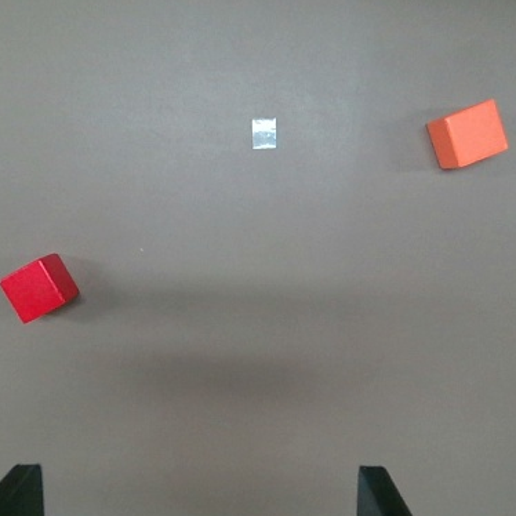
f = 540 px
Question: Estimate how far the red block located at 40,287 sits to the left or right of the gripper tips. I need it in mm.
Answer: 177 millimetres left.

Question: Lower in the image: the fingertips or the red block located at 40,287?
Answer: The fingertips.

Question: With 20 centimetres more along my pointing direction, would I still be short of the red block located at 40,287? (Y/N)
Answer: Y.

